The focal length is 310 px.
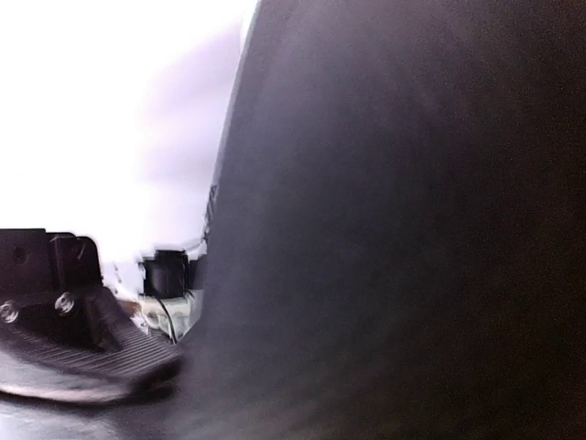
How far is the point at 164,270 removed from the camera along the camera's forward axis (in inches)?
17.90

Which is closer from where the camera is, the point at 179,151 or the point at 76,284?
the point at 76,284

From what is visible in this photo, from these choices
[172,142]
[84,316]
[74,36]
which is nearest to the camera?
[84,316]

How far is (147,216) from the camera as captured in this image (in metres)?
0.653

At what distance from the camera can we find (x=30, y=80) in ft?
1.295

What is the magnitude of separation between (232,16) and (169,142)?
0.877 feet

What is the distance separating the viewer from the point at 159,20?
43.7 cm

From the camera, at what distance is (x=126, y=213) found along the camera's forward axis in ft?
2.055

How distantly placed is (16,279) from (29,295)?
0.065 ft

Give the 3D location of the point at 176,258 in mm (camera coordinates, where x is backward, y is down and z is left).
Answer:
(-466, 60, 168)

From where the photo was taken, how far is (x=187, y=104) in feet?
1.769

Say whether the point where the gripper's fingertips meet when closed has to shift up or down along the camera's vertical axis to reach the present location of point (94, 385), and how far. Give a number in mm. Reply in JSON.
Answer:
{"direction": "up", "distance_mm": 20}

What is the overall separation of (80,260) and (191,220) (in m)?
0.598

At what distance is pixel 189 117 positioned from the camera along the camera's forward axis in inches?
21.90

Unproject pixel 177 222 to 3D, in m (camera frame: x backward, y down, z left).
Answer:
(-0.688, 0.004, 0.245)

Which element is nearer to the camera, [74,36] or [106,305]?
[106,305]

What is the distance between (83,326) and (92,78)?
1.757 feet

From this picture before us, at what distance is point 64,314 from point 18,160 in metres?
0.605

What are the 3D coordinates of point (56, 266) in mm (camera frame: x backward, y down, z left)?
(-108, 19, 97)

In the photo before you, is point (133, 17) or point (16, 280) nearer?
point (16, 280)

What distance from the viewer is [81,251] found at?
0.377 feet

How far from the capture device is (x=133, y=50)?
1.483 feet

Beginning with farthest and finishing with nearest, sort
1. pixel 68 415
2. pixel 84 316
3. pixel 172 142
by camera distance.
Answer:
pixel 172 142, pixel 84 316, pixel 68 415

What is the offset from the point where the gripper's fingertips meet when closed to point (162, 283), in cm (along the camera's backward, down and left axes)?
(-36.1, 4.6, 18.9)

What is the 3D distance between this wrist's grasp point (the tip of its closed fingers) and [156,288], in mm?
415

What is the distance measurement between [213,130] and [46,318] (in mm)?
549

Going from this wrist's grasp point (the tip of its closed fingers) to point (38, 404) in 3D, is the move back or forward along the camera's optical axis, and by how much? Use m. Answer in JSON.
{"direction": "back", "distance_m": 0.046}
